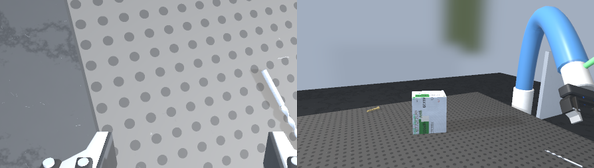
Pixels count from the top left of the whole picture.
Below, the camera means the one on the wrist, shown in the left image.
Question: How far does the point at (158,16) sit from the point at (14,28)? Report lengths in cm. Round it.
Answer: They're about 101 cm apart.

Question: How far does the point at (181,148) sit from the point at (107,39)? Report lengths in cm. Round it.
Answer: They're about 9 cm apart.

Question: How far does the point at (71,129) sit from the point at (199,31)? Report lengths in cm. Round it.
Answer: They're about 92 cm apart.

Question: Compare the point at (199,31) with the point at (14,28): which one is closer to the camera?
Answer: The point at (199,31) sits closer.

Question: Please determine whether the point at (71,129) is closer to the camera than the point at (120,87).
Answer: No.

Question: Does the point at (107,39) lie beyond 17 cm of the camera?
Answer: Yes.

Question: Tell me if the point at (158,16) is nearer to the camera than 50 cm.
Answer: Yes.

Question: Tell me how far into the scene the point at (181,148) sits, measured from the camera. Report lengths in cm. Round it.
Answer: It's about 22 cm away.

